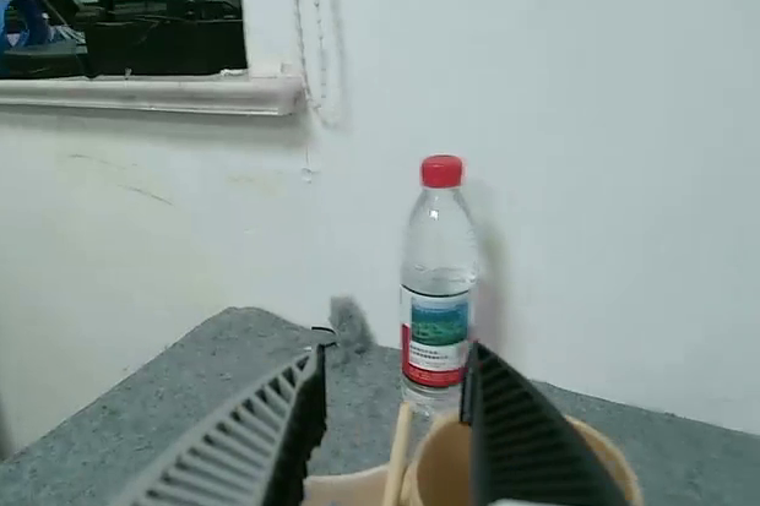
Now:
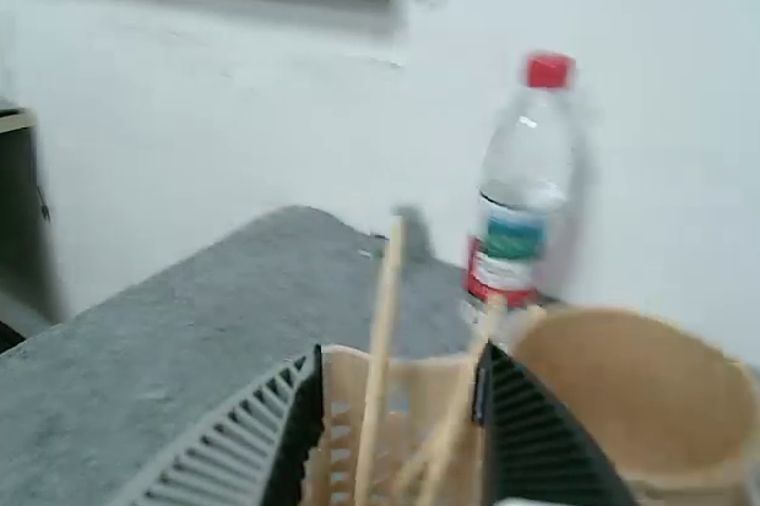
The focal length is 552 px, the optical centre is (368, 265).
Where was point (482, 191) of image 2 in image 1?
[403, 283]
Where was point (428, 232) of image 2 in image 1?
[365, 321]
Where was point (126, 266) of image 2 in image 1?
[70, 389]
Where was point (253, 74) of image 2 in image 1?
[179, 190]
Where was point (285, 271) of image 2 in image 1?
[228, 379]
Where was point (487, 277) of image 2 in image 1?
[422, 362]
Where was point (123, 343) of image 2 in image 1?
[63, 483]
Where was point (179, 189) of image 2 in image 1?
[117, 305]
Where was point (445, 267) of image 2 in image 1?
[385, 354]
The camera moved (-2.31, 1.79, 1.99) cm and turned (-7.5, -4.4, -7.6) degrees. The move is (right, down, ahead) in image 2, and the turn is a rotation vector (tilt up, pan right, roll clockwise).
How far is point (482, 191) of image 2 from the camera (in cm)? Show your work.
Same point in image 1: (403, 283)
Lens distortion: small
Corrected for the turn = (403, 283) rotated by (7.5, 4.4, 7.6) degrees = (448, 218)
Parallax in x = 448 − 482 = -34 px
Pixels from centre = 448 − 368 = 80 px
Depth = (focal length × move right − pixels from centre × move ahead) ÷ parallax = (552 × (-2.31) − 80 × 1.99) ÷ (-34) = (-1275.12 − 159.2) ÷ (-34) = -1434.32 ÷ (-34) = 42.2 cm
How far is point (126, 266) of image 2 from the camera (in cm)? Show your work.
Same point in image 1: (70, 389)
Lens distortion: small
Corrected for the turn = (70, 389) rotated by (7.5, 4.4, 7.6) degrees = (118, 276)
Parallax in y = 276 − 266 = 10 px
Pixels from centre = 276 − 265 = 11 px
Depth = (focal length × move down − pixels from centre × move ahead) ÷ parallax = (552 × 1.79 − 11 × 1.99) ÷ 10 = (988.08 − 21.89) ÷ 10 = 966.19 ÷ 10 = 96.6 cm
